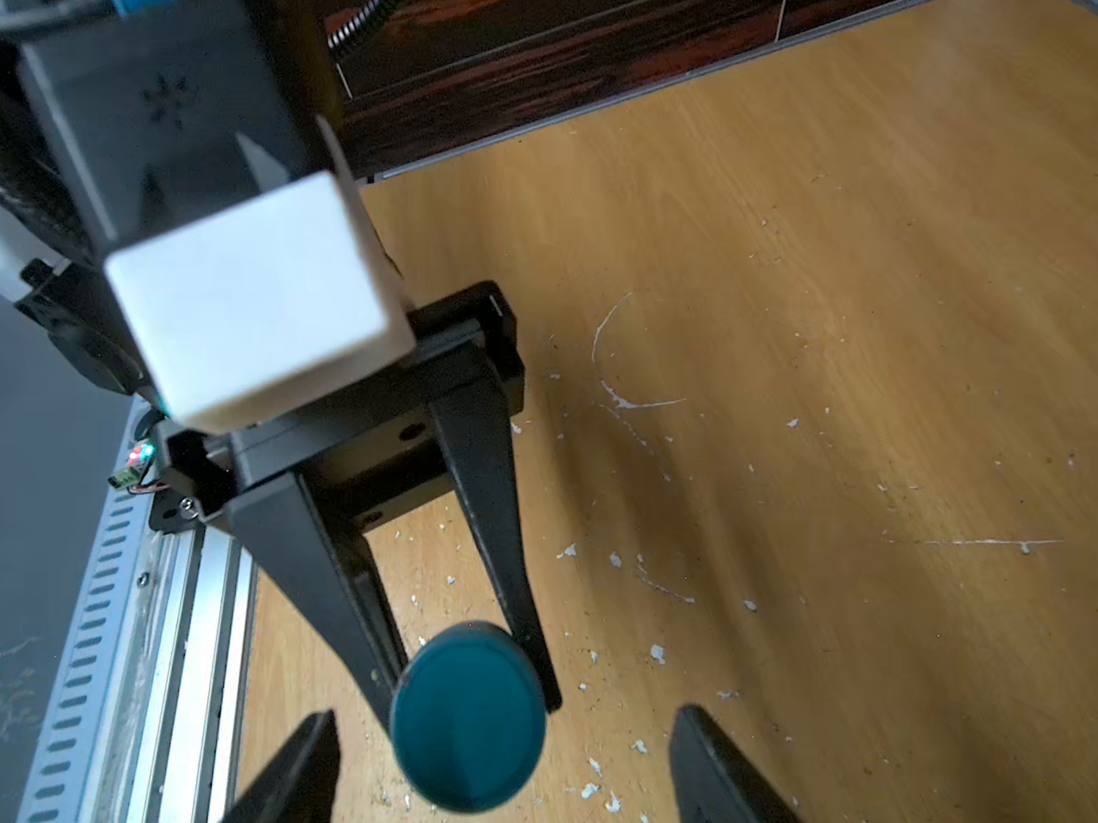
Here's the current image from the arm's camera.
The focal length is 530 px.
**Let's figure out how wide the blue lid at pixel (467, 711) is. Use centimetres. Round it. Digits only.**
3

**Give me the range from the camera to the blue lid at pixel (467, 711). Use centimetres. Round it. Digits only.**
11

